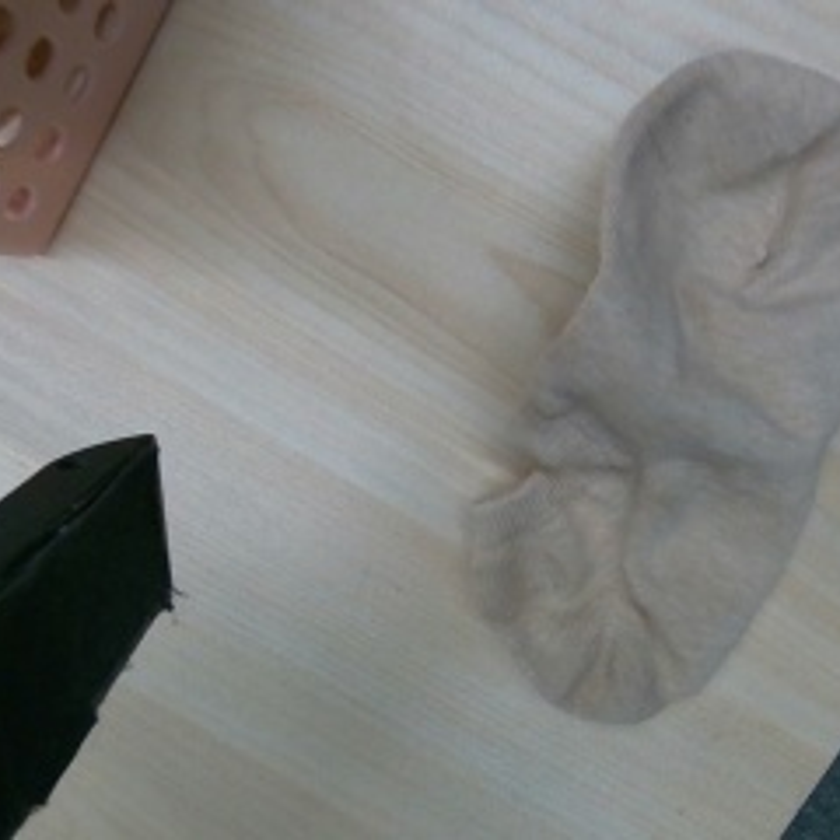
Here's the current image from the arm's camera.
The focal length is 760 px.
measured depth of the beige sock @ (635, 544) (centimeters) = 19.5
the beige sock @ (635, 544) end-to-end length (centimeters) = 17.0
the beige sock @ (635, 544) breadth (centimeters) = 7.1
